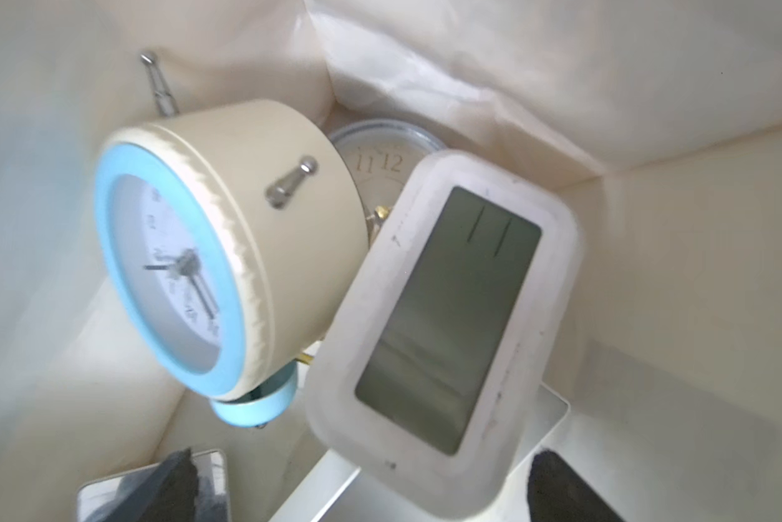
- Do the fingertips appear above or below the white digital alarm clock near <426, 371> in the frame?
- below
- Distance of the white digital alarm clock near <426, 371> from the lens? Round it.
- approx. 11 cm
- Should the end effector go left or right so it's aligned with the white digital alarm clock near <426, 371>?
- right
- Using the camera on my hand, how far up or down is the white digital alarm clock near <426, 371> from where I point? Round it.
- up: 1 cm
